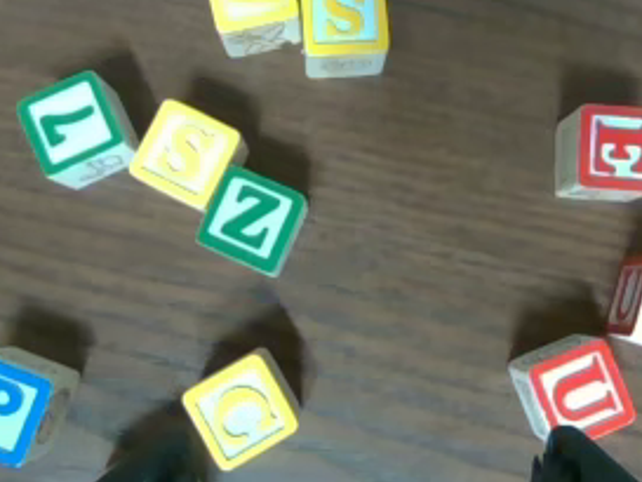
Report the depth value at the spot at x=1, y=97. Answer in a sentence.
The estimated depth of the spot at x=1, y=97 from the camera is 299 millimeters.

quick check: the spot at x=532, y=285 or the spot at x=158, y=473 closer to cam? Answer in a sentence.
Of the spot at x=158, y=473 and the spot at x=532, y=285, the one nearer the lens is the spot at x=158, y=473.

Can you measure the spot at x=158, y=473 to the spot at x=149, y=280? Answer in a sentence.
Measured in 3D, the distance from the spot at x=158, y=473 to the spot at x=149, y=280 is 216 millimeters.

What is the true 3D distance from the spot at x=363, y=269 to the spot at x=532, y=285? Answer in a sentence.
From the spot at x=363, y=269 to the spot at x=532, y=285 it is 65 millimeters.

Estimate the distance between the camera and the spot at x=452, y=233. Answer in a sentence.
The scene depth at the spot at x=452, y=233 is 293 millimeters.

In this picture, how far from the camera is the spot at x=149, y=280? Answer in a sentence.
From the viewpoint of this photo, the spot at x=149, y=280 is 293 millimeters away.

